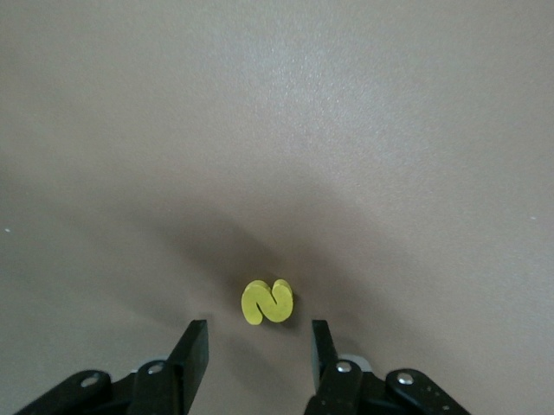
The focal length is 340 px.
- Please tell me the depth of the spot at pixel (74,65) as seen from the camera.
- 6.1 inches.
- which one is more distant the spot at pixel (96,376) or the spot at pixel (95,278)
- The spot at pixel (95,278).
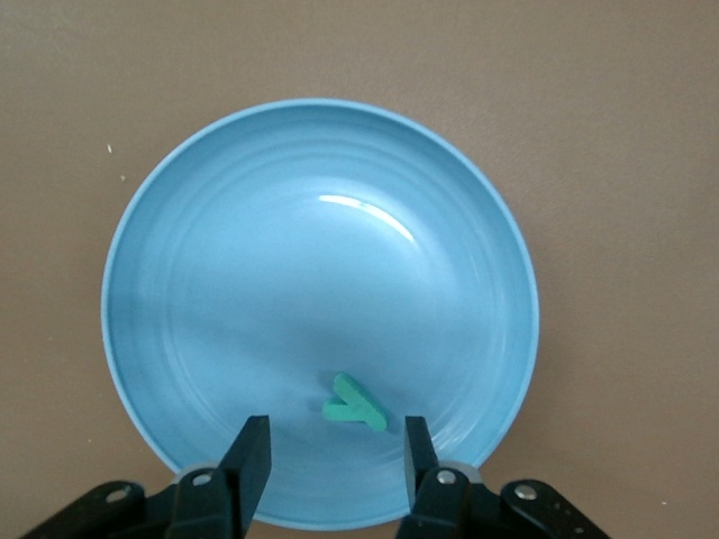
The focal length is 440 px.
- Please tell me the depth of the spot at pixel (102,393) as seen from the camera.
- 9.1 inches.
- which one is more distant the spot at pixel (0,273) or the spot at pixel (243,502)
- The spot at pixel (0,273).
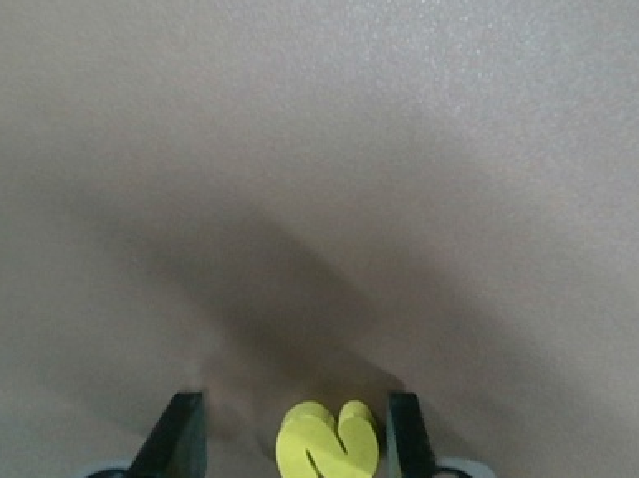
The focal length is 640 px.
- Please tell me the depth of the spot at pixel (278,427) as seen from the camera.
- 6.5 inches.
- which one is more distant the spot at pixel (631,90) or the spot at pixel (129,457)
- The spot at pixel (129,457).
